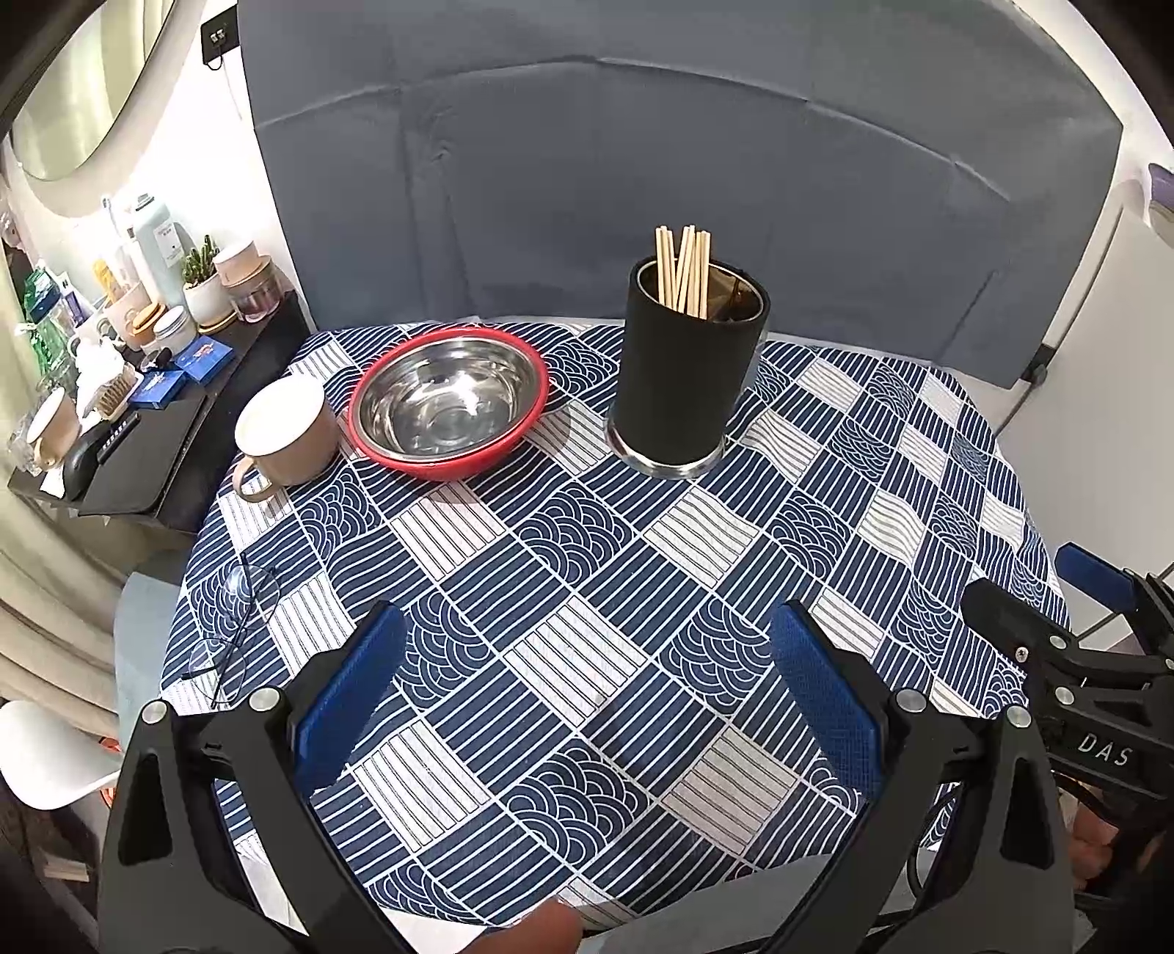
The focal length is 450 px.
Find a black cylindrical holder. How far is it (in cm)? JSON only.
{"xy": [687, 375], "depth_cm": 31.7}
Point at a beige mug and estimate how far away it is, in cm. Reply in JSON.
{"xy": [288, 430], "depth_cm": 33.1}
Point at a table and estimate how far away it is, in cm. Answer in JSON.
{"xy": [918, 470], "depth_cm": 42.1}
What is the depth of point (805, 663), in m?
0.088
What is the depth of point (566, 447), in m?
0.413
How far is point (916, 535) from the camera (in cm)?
36.8
